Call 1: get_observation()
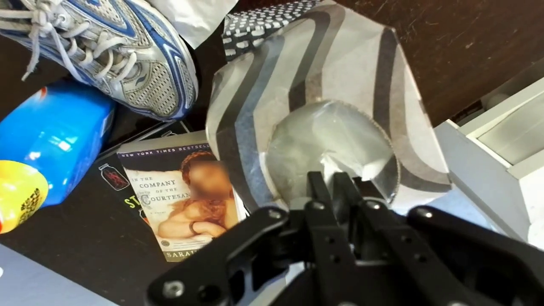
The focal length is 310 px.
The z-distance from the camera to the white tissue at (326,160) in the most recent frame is one hundred sixty-four millimetres.
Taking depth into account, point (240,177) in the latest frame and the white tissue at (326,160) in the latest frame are forty-seven millimetres apart.
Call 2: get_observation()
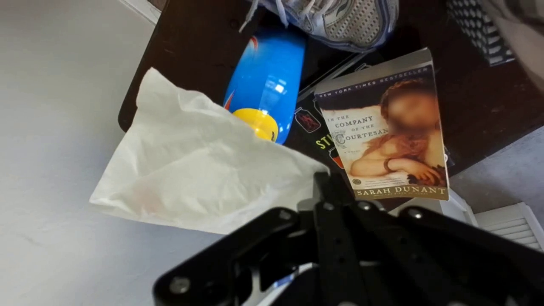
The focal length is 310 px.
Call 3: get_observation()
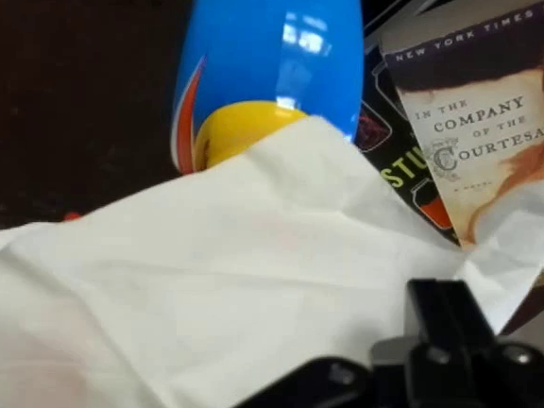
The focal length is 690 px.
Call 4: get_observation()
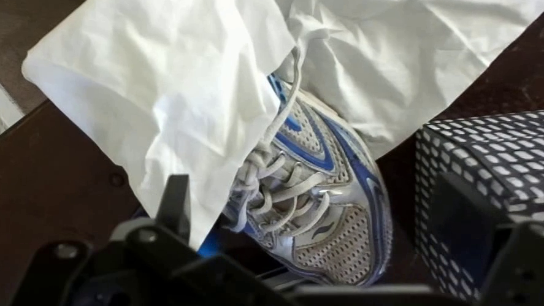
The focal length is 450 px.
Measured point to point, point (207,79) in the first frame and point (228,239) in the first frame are three hundred thirty-four millimetres apart.
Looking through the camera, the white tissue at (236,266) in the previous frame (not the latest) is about one hundred eighty-nine millimetres away.
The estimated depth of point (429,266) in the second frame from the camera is eighty-five millimetres.
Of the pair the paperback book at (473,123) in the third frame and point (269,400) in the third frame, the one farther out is the paperback book at (473,123) in the third frame.
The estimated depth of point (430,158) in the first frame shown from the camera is one hundred seventy-one millimetres.
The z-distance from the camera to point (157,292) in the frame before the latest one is one hundred eighty-four millimetres.
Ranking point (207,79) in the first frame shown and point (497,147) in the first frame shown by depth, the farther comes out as point (497,147) in the first frame shown.
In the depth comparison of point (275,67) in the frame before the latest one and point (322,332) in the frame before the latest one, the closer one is point (322,332) in the frame before the latest one.
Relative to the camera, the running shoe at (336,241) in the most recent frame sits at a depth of three hundred twelve millimetres.
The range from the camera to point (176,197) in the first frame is four hundred seventeen millimetres.
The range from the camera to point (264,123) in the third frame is two hundred forty-seven millimetres.
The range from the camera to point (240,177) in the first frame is one hundred sixty-nine millimetres.
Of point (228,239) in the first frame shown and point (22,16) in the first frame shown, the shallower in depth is point (228,239) in the first frame shown.
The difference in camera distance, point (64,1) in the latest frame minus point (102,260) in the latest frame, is nine hundred thirty-five millimetres.
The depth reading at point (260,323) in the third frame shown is one hundred eighty-two millimetres.
